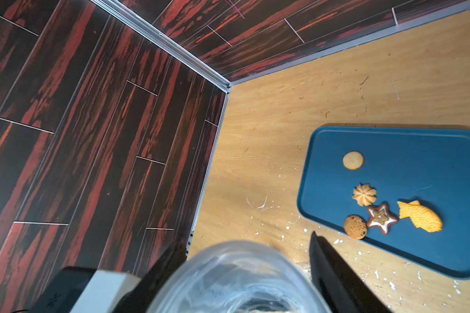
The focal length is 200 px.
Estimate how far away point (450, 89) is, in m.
0.37
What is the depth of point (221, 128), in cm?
85.8
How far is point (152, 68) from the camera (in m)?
0.75
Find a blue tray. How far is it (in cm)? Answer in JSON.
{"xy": [427, 165], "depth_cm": 35.3}
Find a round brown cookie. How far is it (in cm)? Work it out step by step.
Position in the image: (355, 224)
Endpoints: (348, 235), (363, 219)
Size in pixels = √((363 − 348)² + (235 − 219)²) = 22 px
Real size ≈ 4.1 cm
Distance from the camera = focal length × real size / size in pixels = 200 × 4.1 / 22 = 37.3 cm
